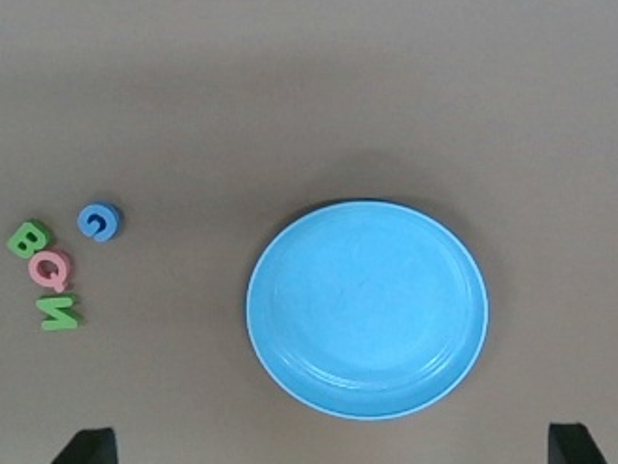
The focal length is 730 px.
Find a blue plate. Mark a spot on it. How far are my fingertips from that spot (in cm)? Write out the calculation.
Where the fingertips would meet: pixel (333, 438), depth ≈ 16.4 cm
Blue plate: pixel (366, 297), depth ≈ 61.2 cm
Forward = object depth - fingertip depth = 61.2 - 16.4 = 44.8 cm
Right of the fingertips ≈ -0.1 cm
Down from the fingertips ≈ 4.4 cm
Straight-line distance = sqrt(forward^2 + right^2 + down^2) = sqrt(44.8^2 + (-0.1)^2 + 4.4^2) = 45.0 cm
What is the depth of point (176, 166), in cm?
59.1
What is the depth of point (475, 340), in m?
0.601
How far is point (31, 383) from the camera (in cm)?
64.6
